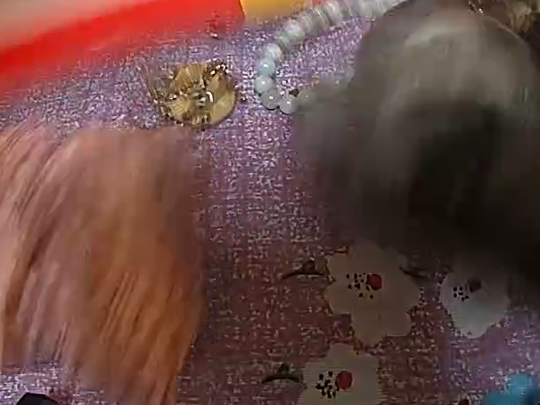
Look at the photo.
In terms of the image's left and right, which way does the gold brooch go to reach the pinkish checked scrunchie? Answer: Left.
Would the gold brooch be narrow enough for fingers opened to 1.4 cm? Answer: No.
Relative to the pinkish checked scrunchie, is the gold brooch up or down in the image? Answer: Up.
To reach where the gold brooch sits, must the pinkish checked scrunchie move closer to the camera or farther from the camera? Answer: Farther.
